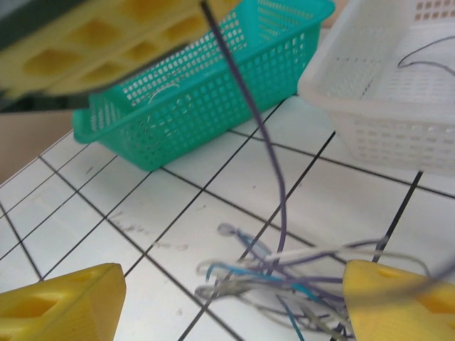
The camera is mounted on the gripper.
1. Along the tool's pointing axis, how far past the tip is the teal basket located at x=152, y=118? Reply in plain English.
Roughly 0.255 m.
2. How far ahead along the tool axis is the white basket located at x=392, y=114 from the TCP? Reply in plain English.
It's 0.120 m.
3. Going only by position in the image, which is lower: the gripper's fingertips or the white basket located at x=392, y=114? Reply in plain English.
In the image, the gripper's fingertips appear lower than the white basket located at x=392, y=114.
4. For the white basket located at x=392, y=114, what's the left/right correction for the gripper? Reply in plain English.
My estimate is 0.110 m to the right.
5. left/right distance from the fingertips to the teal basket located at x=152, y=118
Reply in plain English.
0.091 m to the left, more or less.
